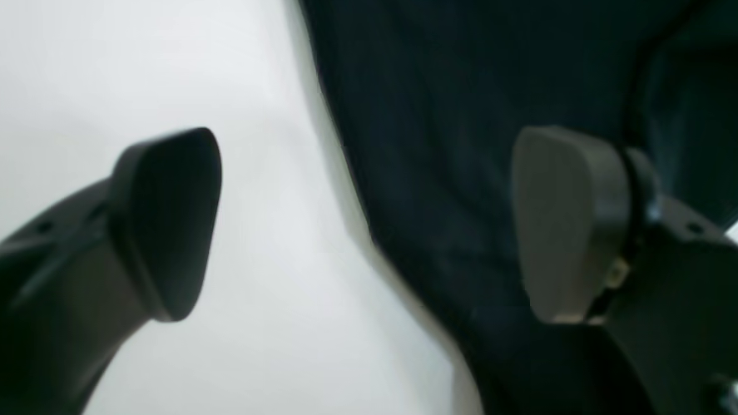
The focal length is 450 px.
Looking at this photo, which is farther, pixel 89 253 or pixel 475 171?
pixel 475 171

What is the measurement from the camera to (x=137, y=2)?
205mm

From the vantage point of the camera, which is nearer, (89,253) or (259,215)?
(89,253)

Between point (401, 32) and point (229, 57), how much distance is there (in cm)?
8.3

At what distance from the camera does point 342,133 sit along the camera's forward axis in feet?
0.69

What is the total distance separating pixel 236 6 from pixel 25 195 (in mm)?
125

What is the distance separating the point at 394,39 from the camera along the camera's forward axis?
217 millimetres

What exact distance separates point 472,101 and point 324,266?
0.354 ft

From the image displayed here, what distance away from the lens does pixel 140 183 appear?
77 mm

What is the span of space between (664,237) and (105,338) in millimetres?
90

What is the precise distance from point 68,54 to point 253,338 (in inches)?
5.97

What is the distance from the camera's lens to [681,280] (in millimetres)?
65

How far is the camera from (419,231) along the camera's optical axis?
213 millimetres

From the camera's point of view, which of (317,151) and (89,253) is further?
(317,151)

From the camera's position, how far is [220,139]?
0.21 metres

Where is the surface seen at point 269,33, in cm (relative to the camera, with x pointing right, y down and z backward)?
(-4.7, -8.3, -21.3)

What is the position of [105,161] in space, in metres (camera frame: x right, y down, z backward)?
(-0.117, -0.021, -0.201)

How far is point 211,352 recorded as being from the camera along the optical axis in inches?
8.10

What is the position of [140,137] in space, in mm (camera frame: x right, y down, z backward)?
(-102, -32, -203)

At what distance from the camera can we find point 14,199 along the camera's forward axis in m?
0.20

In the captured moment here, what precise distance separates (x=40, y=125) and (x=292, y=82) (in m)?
0.11
